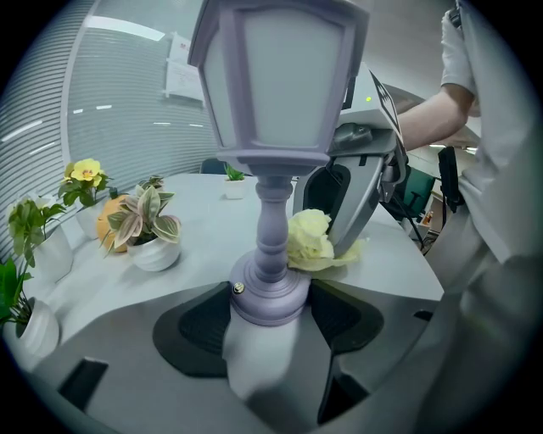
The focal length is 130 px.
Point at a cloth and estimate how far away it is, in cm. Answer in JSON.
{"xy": [312, 242], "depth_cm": 9.0}
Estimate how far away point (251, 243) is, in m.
0.17
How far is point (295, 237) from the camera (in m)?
0.09
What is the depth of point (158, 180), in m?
0.25
